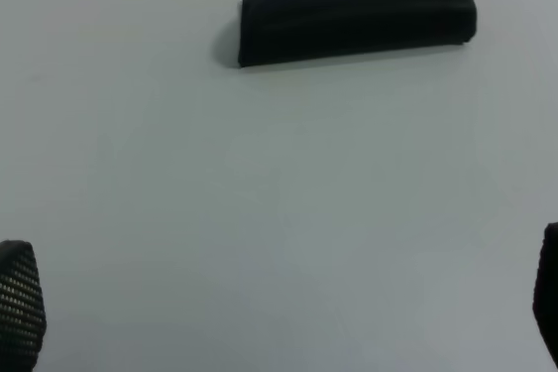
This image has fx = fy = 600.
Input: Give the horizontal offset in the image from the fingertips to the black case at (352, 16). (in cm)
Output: right: 5.9 centimetres
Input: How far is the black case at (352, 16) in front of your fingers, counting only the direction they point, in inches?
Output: 13.3 inches
